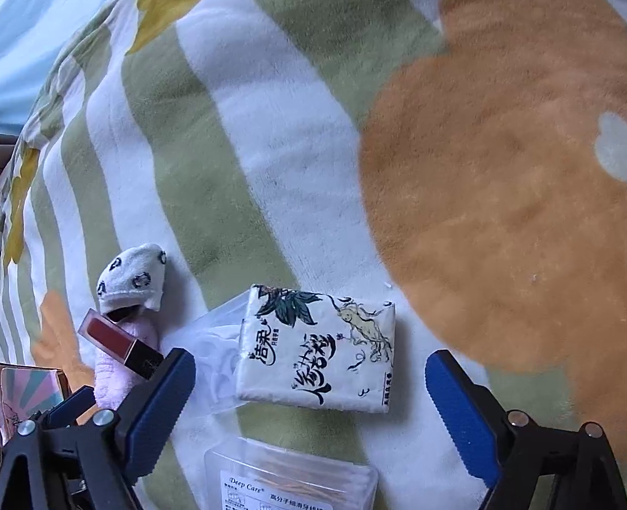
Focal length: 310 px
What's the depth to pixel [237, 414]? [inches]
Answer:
6 in
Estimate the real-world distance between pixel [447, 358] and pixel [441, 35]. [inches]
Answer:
6 in
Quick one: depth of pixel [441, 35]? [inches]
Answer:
5 in
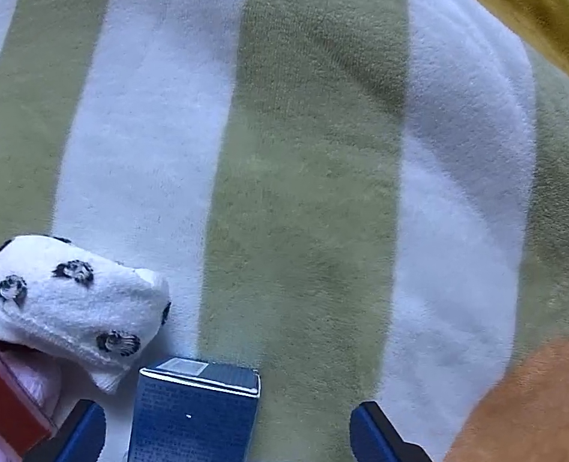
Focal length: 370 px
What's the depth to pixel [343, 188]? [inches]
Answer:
6 in
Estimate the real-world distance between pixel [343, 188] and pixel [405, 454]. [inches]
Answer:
4 in
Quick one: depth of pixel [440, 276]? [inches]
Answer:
6 in
